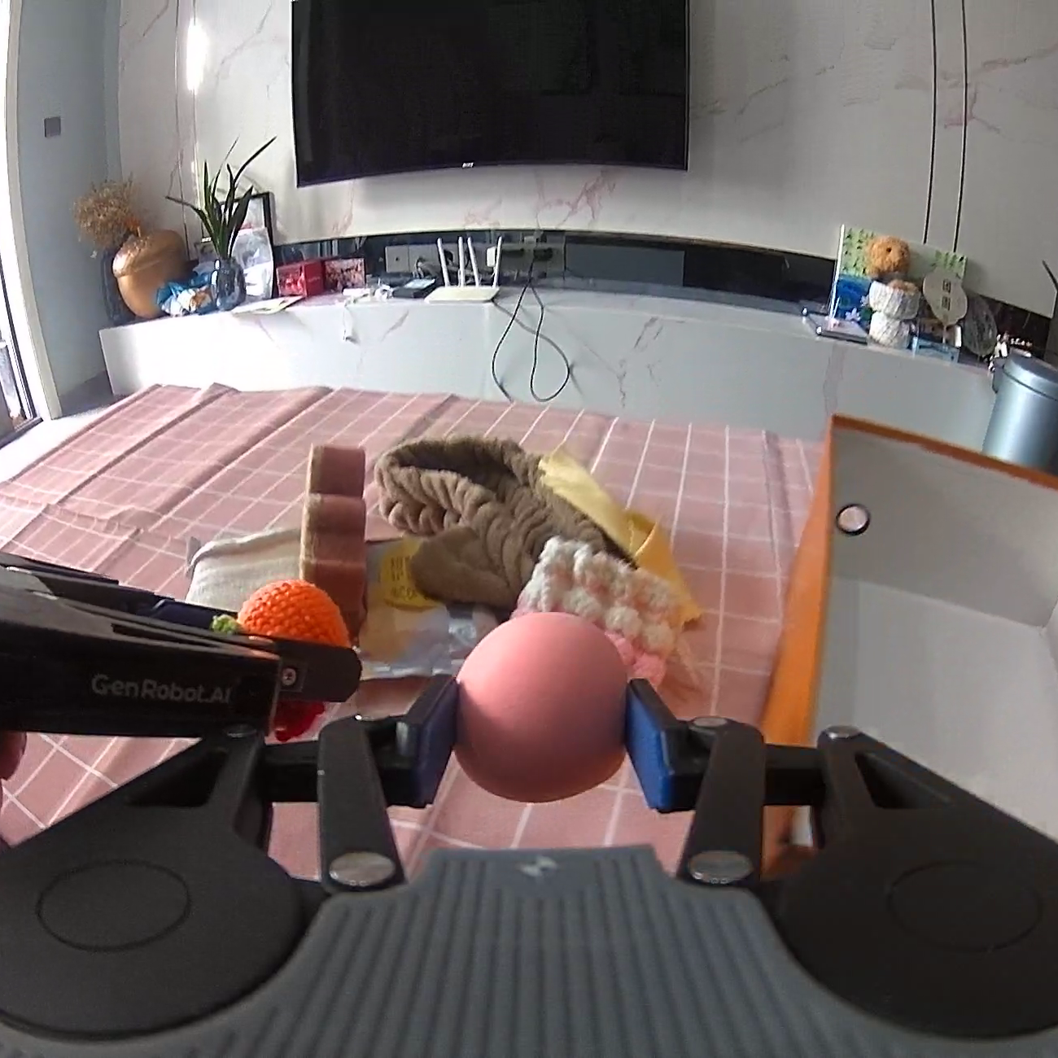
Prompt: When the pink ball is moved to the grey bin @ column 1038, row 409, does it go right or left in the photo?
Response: Right.

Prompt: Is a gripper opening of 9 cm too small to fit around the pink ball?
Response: No.

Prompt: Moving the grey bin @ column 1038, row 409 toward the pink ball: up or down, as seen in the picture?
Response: Down.

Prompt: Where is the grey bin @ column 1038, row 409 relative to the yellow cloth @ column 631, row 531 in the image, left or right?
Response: Right.

